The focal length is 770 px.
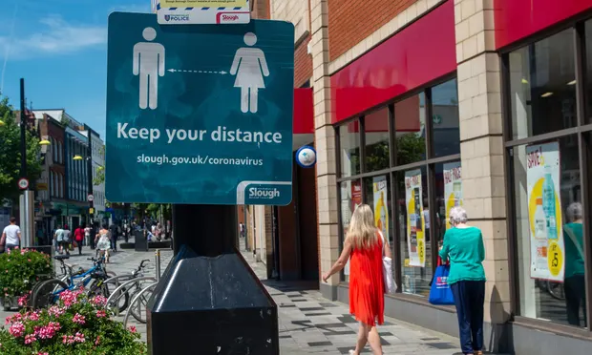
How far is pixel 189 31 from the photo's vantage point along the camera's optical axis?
2715 millimetres

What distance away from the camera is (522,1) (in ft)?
25.9

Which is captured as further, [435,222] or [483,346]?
[435,222]

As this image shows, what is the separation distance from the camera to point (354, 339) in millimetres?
9797

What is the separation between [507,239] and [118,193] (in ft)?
21.2

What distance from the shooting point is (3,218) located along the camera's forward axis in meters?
52.0

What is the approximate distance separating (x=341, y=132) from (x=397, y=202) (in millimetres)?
2987

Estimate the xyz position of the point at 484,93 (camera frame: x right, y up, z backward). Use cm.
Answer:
(210, 93, -853)

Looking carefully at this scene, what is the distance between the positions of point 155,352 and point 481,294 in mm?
5951

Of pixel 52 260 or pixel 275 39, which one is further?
pixel 52 260

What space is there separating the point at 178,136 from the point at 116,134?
0.69ft

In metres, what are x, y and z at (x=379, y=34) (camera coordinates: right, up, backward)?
(1.30, 2.22, -11.93)

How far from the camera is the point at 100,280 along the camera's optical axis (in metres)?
13.8

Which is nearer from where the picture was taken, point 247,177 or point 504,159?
point 247,177

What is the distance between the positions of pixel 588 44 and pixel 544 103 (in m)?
1.00

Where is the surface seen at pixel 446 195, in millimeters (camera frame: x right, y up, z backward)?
(1949, -229, -9938)

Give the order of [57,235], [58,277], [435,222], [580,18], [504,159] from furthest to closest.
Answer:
[57,235], [58,277], [435,222], [504,159], [580,18]

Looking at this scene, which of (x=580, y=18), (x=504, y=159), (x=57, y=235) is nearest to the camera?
(x=580, y=18)

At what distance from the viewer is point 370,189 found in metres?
13.1

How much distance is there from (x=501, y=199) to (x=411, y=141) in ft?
9.70

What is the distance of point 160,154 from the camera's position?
2.68m

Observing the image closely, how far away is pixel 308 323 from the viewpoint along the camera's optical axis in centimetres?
1148

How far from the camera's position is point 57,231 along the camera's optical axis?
3772 centimetres
